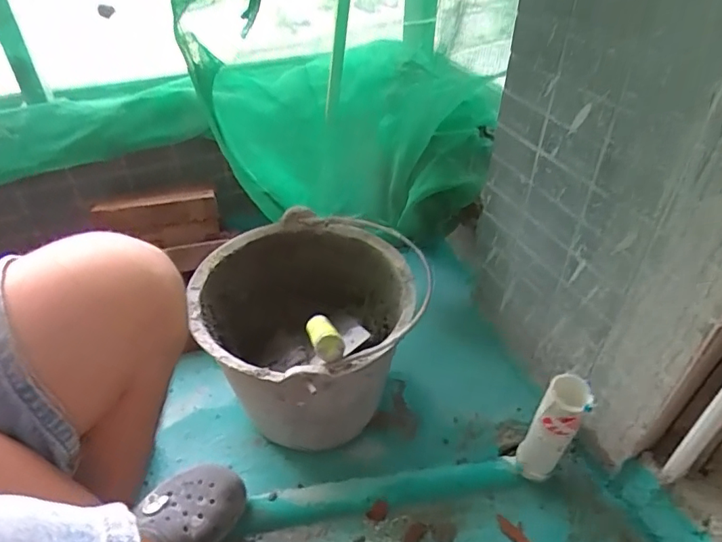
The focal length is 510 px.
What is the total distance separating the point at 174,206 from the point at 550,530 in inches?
32.53

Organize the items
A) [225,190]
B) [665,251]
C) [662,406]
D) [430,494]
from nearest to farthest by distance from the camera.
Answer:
[665,251]
[662,406]
[430,494]
[225,190]

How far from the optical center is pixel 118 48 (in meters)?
1.03

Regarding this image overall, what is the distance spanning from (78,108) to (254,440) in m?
0.71

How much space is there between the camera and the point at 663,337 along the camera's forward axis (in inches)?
22.67

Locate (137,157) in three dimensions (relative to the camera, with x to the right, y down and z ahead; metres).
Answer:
(-0.445, -0.225, 1.007)

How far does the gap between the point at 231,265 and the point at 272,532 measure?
1.297ft

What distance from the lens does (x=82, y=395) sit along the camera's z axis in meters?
0.38

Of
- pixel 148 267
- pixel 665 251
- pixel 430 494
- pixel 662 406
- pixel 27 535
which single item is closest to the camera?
pixel 27 535

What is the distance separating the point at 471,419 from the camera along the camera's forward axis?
2.725 feet

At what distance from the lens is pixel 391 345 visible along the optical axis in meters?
0.62

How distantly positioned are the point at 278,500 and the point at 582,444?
458 millimetres

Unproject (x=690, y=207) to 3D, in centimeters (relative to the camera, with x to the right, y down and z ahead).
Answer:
(33.4, -6.4, 51.4)

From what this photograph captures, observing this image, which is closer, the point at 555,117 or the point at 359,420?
the point at 555,117

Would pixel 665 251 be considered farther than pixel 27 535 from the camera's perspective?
Yes

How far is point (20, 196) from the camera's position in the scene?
3.188 ft

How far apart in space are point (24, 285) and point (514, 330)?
2.281 feet

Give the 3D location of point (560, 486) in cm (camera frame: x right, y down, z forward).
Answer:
(28.9, 31.3, 73.5)

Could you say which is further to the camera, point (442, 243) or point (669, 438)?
point (442, 243)

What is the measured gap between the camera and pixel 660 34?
1.859 ft

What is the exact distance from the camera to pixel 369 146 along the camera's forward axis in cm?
98.5

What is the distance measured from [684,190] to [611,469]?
1.365 feet

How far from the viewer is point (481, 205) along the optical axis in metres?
0.85
